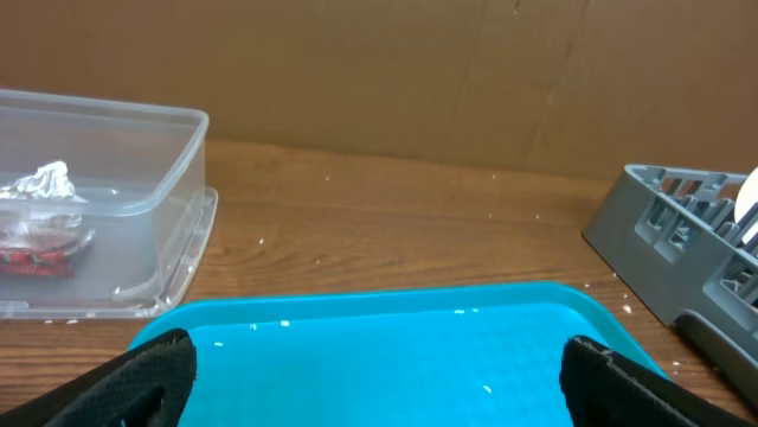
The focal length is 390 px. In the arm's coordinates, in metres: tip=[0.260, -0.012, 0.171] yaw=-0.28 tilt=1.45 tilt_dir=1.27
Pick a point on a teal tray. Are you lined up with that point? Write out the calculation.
Teal tray: pixel (435, 357)
Where the gripper would land if it went straight down: below the picture
Gap right in the picture ≈ 0.077 m
Gap up in the picture ≈ 0.139 m
Picture right, in the arm's axes = (cos(yaw), sin(yaw)) = (cos(-0.28), sin(-0.28)) = (0.961, -0.276)
Picture up, in the arm's axes = (-sin(yaw), cos(yaw)) = (0.276, 0.961)
Move = gap right × picture right + gap up × picture up = 0.077 × (0.961, -0.276) + 0.139 × (0.276, 0.961) = (0.112, 0.112) m
Target = tip + move = (0.260, -0.012) + (0.112, 0.112) = (0.372, 0.100) m
Distance to move = √(0.112² + 0.112²) = 0.158 m
Lined up (within 0.02 m)? 0.158 ≥ 0.02, so no
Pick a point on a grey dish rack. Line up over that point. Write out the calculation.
Grey dish rack: pixel (665, 233)
Where the gripper would land if it went straight down: below the picture
Gap right in the picture ≈ 0.323 m
Gap up in the picture ≈ 0.269 m
Picture right, in the arm's axes = (cos(yaw), sin(yaw)) = (cos(-0.28), sin(-0.28)) = (0.961, -0.276)
Picture up, in the arm's axes = (-sin(yaw), cos(yaw)) = (0.276, 0.961)
Move = gap right × picture right + gap up × picture up = 0.323 × (0.961, -0.276) + 0.269 × (0.276, 0.961) = (0.385, 0.169) m
Target = tip + move = (0.260, -0.012) + (0.385, 0.169) = (0.645, 0.157) m
Distance to move = √(0.385² + 0.169²) = 0.420 m
Lined up to begin with (within 0.02 m)? 0.420 ≥ 0.02, so no
